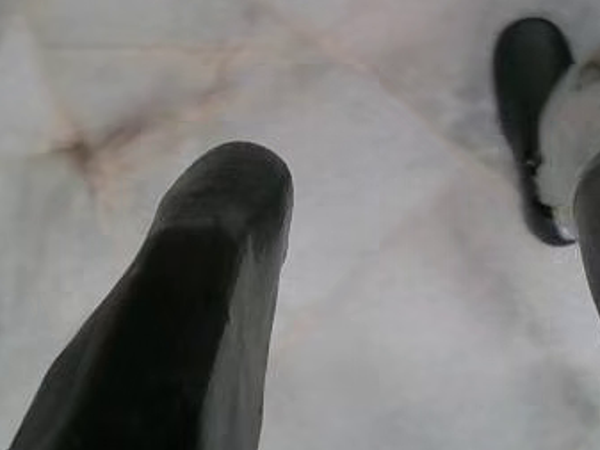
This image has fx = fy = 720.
Could you figure out which of the spot at pixel [202, 310] and the spot at pixel [413, 390] is farther away?
=> The spot at pixel [413, 390]
camera to the spot at pixel [460, 262] distance pls
=> Approx. 24.1 inches
Depth comparison between the spot at pixel [314, 420] and the spot at pixel [353, 13]: which is farther?
=> The spot at pixel [314, 420]
nearer the camera? the spot at pixel [445, 9] or the spot at pixel [139, 155]
=> The spot at pixel [445, 9]
Can you estimate how far the spot at pixel [353, 13] is from the spot at pixel [139, 155]?
=> Approx. 9.0 inches
